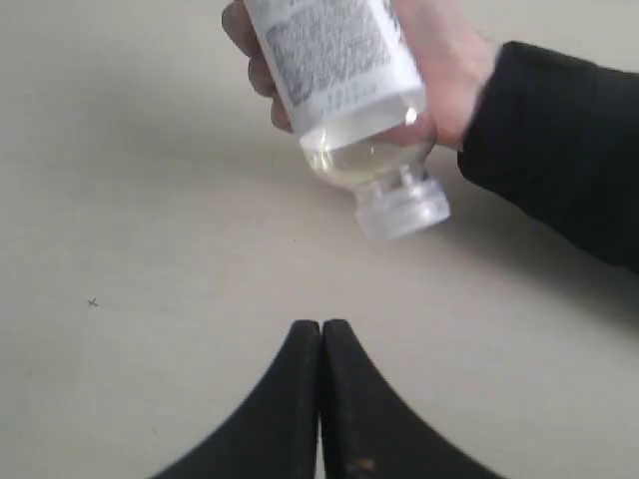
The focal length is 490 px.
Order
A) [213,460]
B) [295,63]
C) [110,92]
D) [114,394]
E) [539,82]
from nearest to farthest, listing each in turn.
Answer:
[213,460]
[295,63]
[539,82]
[114,394]
[110,92]

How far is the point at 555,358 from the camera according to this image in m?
0.320

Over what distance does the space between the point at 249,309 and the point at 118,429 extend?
0.373ft

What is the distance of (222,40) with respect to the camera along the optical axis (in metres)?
0.464

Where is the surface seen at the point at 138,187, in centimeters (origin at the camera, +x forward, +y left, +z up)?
(40.6, 14.7, 2.7)

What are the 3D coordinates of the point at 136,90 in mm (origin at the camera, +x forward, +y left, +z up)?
(449, 164, 118)

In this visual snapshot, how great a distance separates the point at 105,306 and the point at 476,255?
273mm

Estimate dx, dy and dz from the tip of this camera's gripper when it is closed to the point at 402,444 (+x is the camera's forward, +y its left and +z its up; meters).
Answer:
(-0.052, -0.010, 0.003)

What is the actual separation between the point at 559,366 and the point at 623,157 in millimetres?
146

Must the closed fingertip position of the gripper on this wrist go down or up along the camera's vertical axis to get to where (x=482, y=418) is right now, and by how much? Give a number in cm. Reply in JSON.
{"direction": "down", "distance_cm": 9.1}

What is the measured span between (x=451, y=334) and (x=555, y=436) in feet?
0.272

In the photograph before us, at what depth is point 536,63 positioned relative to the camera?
250 millimetres

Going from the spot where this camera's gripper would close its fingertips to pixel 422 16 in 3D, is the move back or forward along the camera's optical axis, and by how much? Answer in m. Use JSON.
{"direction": "forward", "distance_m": 0.120}

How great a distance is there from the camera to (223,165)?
0.405m

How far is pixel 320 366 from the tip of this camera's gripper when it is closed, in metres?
0.022

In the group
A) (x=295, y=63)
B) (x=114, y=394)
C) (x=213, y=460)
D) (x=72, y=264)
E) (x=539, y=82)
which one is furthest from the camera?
(x=72, y=264)

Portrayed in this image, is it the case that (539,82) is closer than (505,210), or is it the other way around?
(539,82)

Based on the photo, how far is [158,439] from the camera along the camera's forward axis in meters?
0.323

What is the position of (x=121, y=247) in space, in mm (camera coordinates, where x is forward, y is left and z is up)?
(384, 152, -22)

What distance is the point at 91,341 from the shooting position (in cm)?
35.5

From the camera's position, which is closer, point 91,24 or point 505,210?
point 505,210

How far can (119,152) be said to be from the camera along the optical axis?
16.64 inches

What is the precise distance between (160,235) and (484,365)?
25.4 centimetres

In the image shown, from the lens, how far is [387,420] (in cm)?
7.5

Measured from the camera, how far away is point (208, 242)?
14.87 inches

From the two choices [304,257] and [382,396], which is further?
[304,257]

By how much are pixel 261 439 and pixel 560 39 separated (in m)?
0.453
